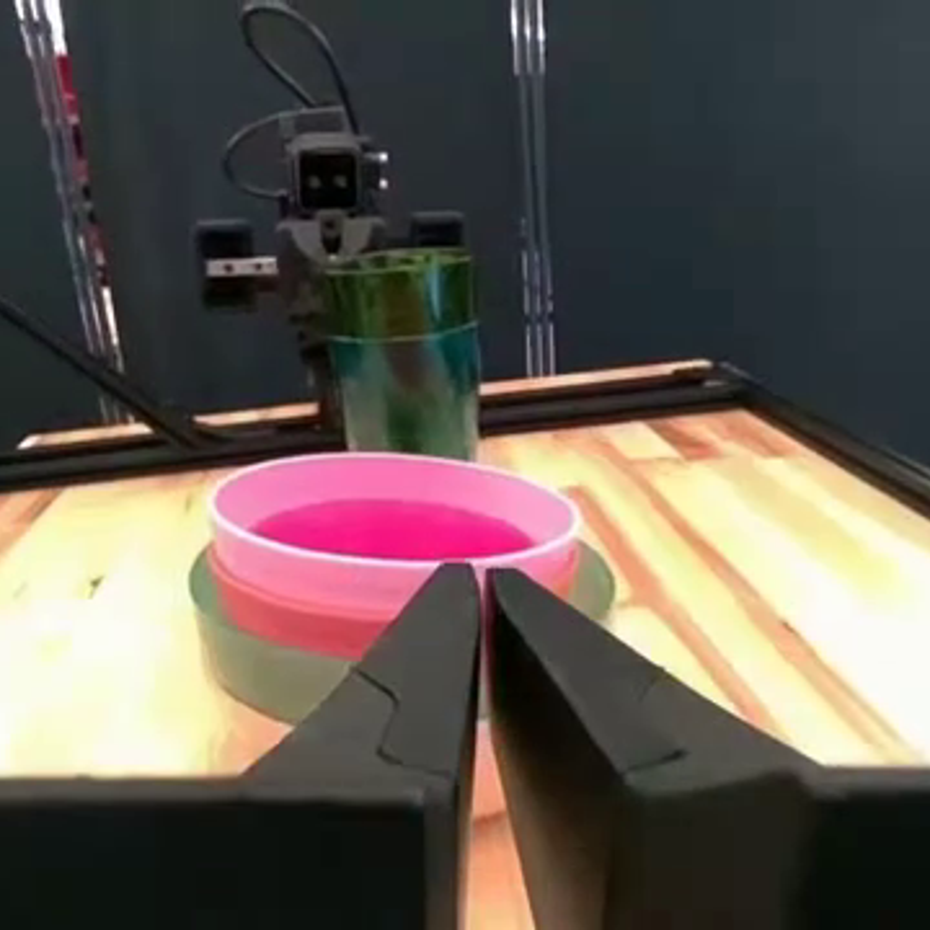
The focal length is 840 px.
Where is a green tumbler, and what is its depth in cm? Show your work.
Location: (399, 295)
Edge pixels: (331, 355), (479, 355)
Span in the image = 479 − 331 = 148 px
Actual span ≈ 8.4 cm
Distance = focal length × actual span ÷ span in the image = 840 × 8.4 ÷ 148 = 47.7 cm
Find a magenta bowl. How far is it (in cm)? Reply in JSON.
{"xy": [342, 525], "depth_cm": 37.0}
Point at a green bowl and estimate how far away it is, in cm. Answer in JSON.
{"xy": [280, 675], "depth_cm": 27.4}
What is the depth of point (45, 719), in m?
0.419
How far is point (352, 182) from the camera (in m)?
0.569
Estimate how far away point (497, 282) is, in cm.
163.0
